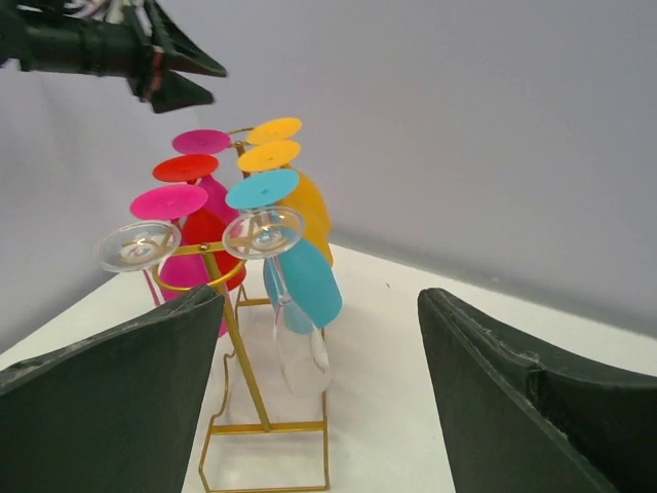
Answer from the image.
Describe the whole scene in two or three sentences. A gold wire rack stands on a white surface in front of a plain grey wall, with colourful stemmed glasses hanging upside down from it. The glasses include pink, red, yellow, teal and clear ones. Two dark gripper fingers reach in from the bottom of the view, and part of another dark gripper shows at the top left.
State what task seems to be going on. Handling stemmed glasses on a rack
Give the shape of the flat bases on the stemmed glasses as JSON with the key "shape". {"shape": "round"}
What is the distance between the camera and the spot at (550, 82)? 54.0 centimetres
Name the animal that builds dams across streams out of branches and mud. The beaver
Find the distance between the spot at (381, 55) and the spot at (288, 317). 46.5 centimetres
What distance separates the rack post at (242, 358) from the spot at (91, 43)? 34.7 centimetres
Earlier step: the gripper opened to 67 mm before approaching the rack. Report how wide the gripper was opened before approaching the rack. 67 mm
